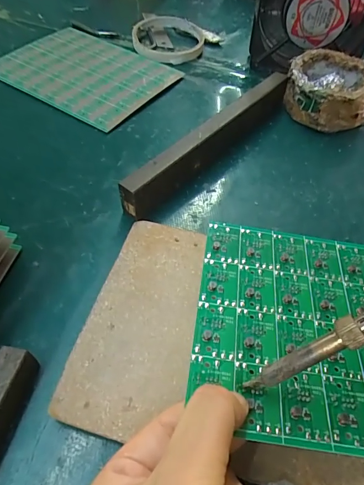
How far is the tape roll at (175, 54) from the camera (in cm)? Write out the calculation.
Opposite edges: (131, 34), (204, 44)
Real span ~ 8.8 cm
Span in pixels = sqrt((204 - 131)**2 + (44 - 34)**2) = 74 px
Focal length ~ 360 px
Depth = focal length * real span / span in pixels = 360 * 8.8 / 74 = 42.8 cm
